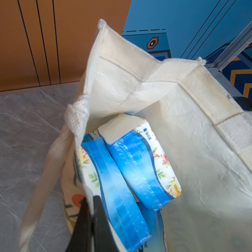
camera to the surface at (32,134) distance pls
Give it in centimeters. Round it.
It's 35 cm away.
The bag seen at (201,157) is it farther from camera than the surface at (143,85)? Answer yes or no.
Yes.
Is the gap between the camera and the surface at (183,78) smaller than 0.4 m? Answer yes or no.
Yes.
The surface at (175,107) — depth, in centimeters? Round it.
25 cm from the camera.
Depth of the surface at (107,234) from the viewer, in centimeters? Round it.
Maybe 7 cm.
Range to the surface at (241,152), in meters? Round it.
The surface at (241,152) sits about 0.22 m away.
